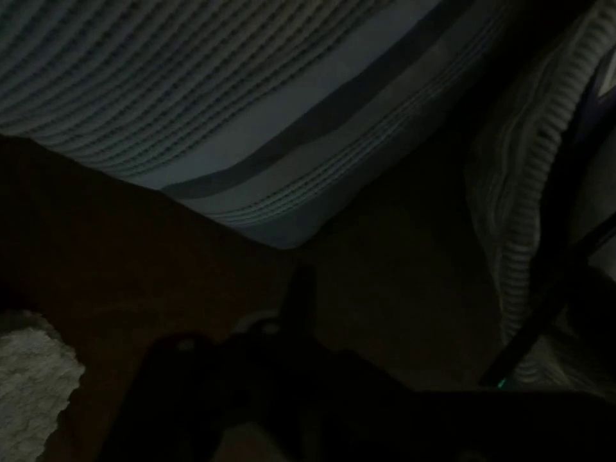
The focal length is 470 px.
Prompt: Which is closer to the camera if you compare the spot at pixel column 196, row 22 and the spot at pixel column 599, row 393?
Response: the spot at pixel column 196, row 22

